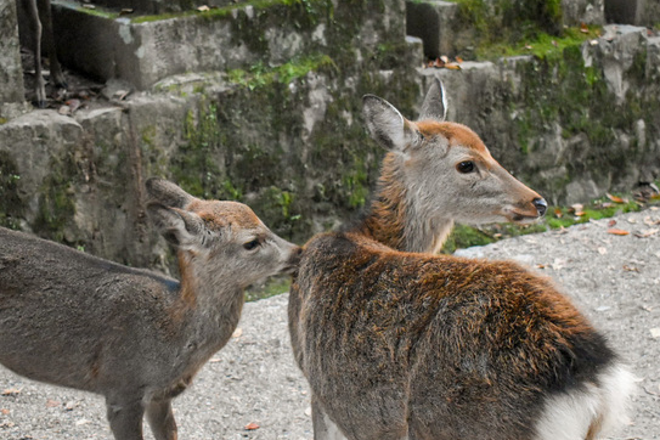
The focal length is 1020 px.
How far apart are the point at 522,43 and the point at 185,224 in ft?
15.4

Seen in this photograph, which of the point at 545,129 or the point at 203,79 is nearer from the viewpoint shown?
the point at 203,79

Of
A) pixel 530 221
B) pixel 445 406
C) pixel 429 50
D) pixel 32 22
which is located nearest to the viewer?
pixel 445 406

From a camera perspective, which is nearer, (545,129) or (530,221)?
(530,221)

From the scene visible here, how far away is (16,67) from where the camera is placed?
21.1 ft

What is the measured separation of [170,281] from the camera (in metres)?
4.94

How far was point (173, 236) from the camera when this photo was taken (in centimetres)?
467

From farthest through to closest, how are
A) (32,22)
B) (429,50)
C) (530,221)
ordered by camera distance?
(429,50), (32,22), (530,221)

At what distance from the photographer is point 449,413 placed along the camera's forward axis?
334cm

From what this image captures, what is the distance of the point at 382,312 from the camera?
3.75 m

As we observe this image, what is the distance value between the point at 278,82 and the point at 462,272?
3775mm

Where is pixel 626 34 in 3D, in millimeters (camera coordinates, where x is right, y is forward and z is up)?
(2570, 8814, 1606)

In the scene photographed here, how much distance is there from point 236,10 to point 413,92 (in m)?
1.59

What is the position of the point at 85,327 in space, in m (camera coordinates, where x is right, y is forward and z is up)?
(-1.12, 4.66, -0.49)

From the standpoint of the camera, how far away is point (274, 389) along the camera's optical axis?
5.91 meters

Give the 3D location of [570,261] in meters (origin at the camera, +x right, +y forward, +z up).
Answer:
(1.78, 7.48, -0.31)

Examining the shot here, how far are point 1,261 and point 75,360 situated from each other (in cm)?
57

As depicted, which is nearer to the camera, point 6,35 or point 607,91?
point 6,35

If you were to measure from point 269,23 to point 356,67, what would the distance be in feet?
2.55

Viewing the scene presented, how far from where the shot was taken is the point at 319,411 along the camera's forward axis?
4.48m

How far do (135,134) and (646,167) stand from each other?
15.6ft

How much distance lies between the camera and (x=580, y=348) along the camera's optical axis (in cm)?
327

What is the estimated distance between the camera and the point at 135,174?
6.79 m
